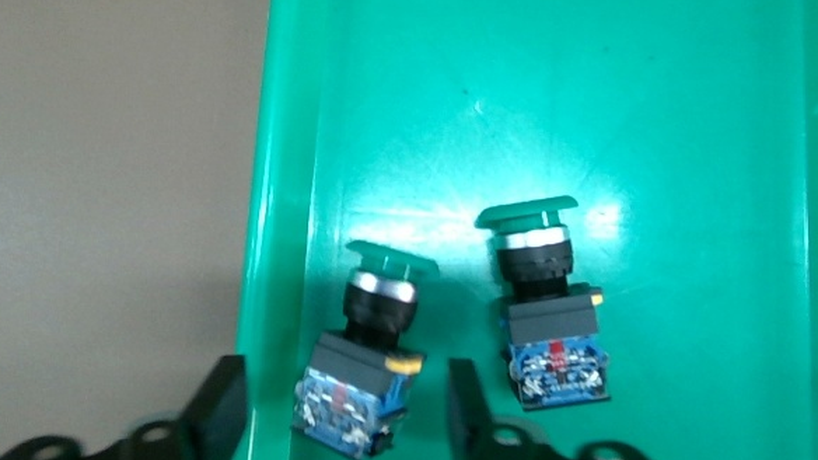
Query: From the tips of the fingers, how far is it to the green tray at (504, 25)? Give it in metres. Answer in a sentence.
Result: The distance from the fingertips to the green tray at (504, 25) is 0.172 metres.
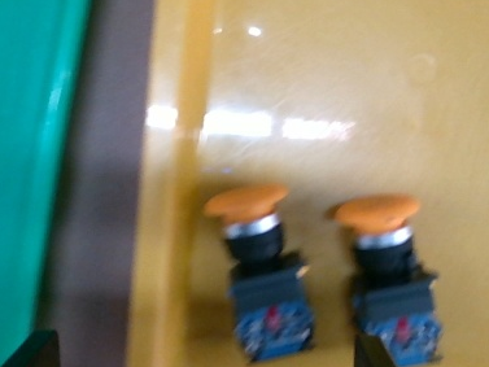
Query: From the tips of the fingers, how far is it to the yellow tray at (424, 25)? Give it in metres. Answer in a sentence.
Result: The distance from the fingertips to the yellow tray at (424, 25) is 0.190 metres.
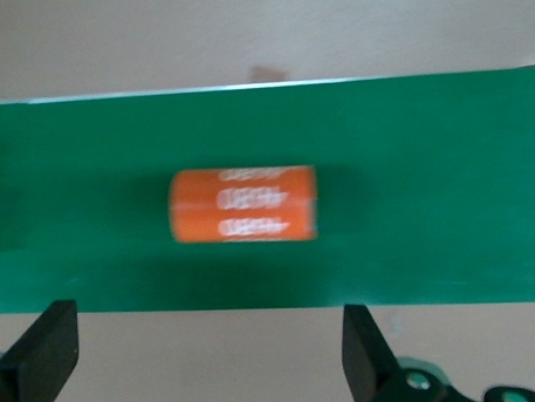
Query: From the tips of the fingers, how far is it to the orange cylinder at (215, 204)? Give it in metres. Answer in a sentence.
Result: The distance from the fingertips to the orange cylinder at (215, 204) is 0.097 metres.
